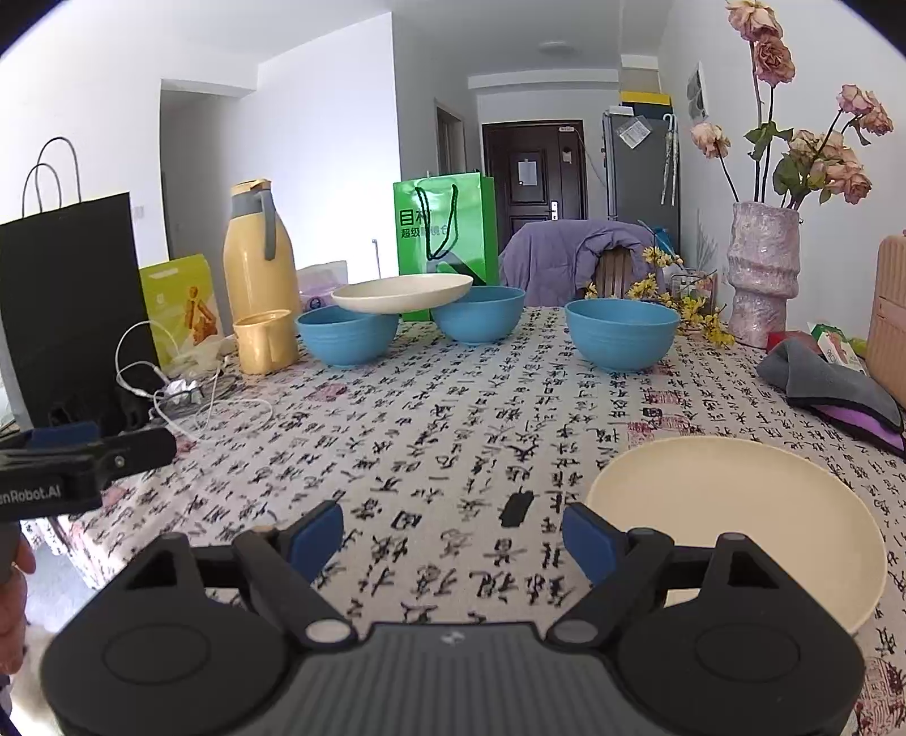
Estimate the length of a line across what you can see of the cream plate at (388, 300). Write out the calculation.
Physical span ~ 17.0 cm
Opposite edges: (338, 304), (472, 283)
Span in the image = sqrt((472 - 338)**2 + (304 - 283)**2) = 136 px
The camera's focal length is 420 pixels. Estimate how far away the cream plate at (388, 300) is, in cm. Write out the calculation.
Depth = focal length * physical span / span in the image = 420 * 17.0 / 136 = 52.5 cm
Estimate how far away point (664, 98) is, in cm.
224.1
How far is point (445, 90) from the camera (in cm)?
317.2
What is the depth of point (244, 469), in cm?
33.5
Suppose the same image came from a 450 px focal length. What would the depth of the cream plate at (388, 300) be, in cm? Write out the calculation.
Depth = focal length * physical span / span in the image = 450 * 17.0 / 136 = 56.2 cm
